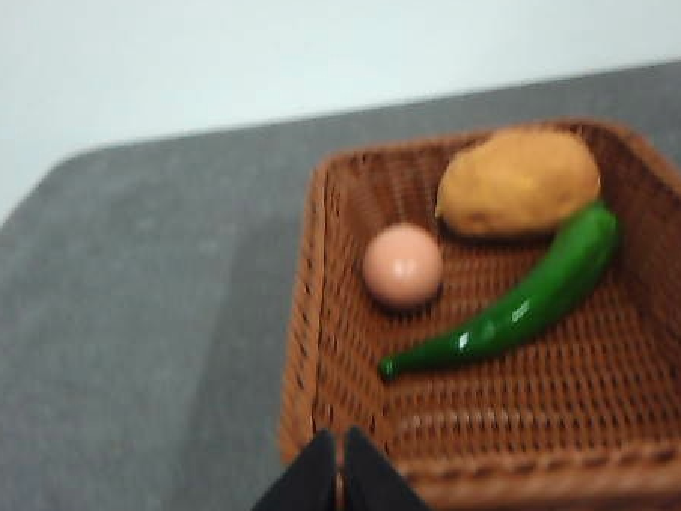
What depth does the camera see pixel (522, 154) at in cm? Around 38 cm.
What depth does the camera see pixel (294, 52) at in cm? Around 69 cm.
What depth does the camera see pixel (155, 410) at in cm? Around 34 cm.
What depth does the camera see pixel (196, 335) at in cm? Around 39 cm.
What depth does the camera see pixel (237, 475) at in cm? Around 29 cm.
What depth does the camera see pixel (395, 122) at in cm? Around 67 cm.
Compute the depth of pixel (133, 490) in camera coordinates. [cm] Somewhere near 30 cm.
